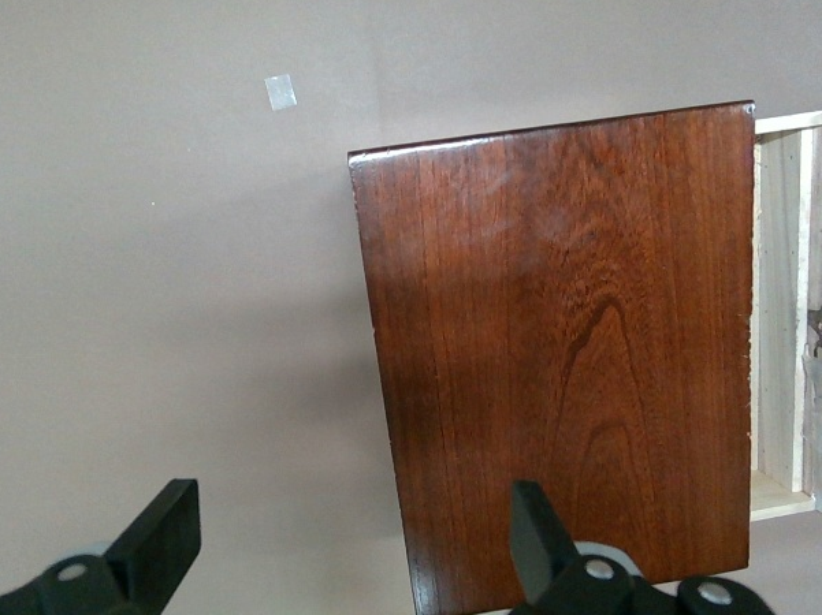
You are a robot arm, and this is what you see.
- left or right for the box located at 561,340
- Right
- Figure out if the end effector must move up or down in its own image frame to point at the box located at 561,340.
- Up
- If the end effector travels 8 cm straight along where it's pointed, does it stop short of the box located at 561,340? Return a boolean.
- True
